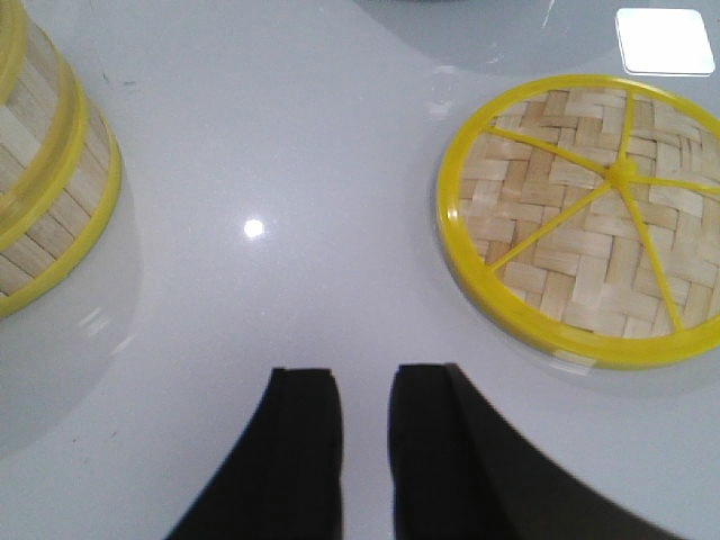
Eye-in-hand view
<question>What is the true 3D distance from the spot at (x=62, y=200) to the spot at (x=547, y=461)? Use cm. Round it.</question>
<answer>35 cm</answer>
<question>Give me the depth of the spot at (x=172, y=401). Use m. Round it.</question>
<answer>0.34 m</answer>
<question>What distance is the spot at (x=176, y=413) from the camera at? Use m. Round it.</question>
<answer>0.34 m</answer>
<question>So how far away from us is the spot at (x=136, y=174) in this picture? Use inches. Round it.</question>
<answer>16 in</answer>
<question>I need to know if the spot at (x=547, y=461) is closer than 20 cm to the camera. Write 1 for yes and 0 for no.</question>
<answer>1</answer>
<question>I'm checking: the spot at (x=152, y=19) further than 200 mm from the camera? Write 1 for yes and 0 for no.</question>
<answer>1</answer>
